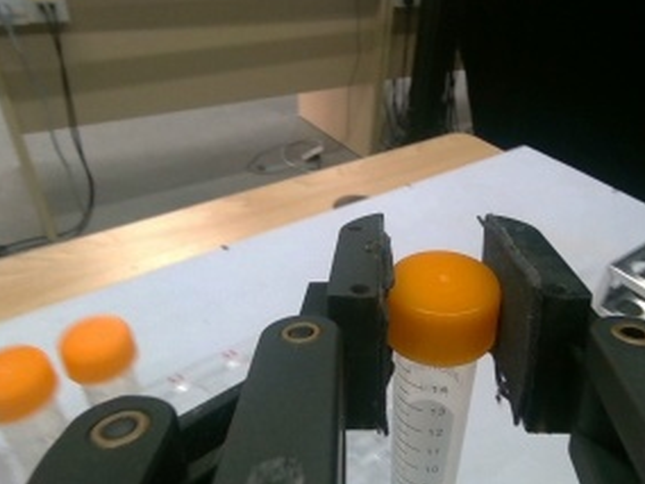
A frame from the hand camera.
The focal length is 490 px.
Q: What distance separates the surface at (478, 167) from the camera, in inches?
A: 21.3
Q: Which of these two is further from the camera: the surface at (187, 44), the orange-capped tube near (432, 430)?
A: surface at (187, 44)
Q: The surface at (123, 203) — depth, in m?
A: 1.757
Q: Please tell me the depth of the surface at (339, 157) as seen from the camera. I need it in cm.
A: 208.2
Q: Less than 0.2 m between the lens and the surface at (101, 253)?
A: No
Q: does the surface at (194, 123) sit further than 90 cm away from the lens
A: Yes
